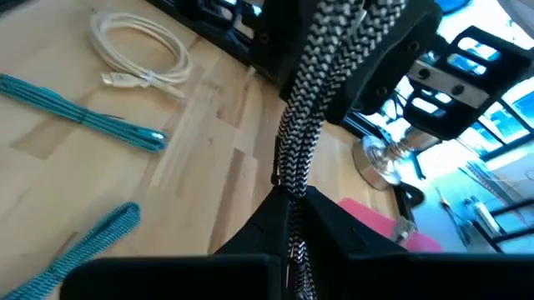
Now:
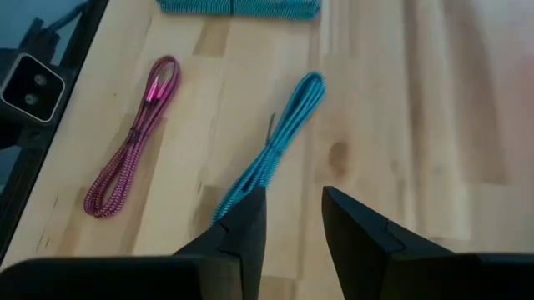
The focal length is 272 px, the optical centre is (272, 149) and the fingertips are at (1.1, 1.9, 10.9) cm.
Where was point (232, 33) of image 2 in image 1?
[70, 139]
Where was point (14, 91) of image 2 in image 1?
out of view
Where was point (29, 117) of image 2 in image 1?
out of view
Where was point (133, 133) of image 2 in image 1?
out of view
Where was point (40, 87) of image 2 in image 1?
out of view
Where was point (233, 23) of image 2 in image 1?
[76, 130]
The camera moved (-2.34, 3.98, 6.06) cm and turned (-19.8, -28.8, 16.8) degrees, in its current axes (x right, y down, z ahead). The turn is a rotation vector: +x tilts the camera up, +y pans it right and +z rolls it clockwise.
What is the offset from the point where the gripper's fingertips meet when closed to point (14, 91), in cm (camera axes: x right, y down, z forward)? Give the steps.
Same point in image 1: out of view, so can't triangulate
Depth by eye ≈ 19.9 cm
Right of the camera ≈ -19.2 cm
Down from the camera ≈ -4.3 cm
Offset = (right, down, depth) - fingertips = (-19.2, -4.3, 19.9) - (1.1, 1.9, 10.9) = (-20.3, -6.2, 9.0) cm
Between the fingers? no
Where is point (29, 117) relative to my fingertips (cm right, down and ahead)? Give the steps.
Same point in image 1: out of view, so can't triangulate
Depth by eye ≈ 21.1 cm
Right of the camera ≈ -19.2 cm
Down from the camera ≈ -2.6 cm
Offset = (right, down, depth) - fingertips = (-19.2, -2.6, 21.1) - (1.1, 1.9, 10.9) = (-20.3, -4.5, 10.2) cm
Between the fingers? no
